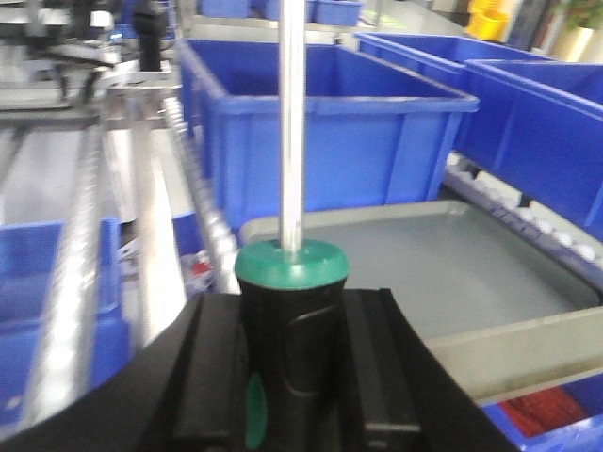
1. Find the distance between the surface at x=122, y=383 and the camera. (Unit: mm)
78 mm
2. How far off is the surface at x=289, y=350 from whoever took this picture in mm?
105 mm
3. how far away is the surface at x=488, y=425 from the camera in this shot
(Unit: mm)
73 mm
